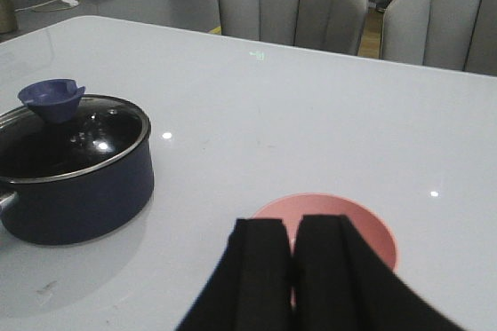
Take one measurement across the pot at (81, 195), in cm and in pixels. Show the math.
True span ≈ 13.3 cm
Opposite edges: (77, 110), (77, 242)
Span in the image = 242 - 110 = 132 px
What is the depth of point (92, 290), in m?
0.393
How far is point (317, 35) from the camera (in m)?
1.364
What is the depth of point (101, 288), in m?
0.396
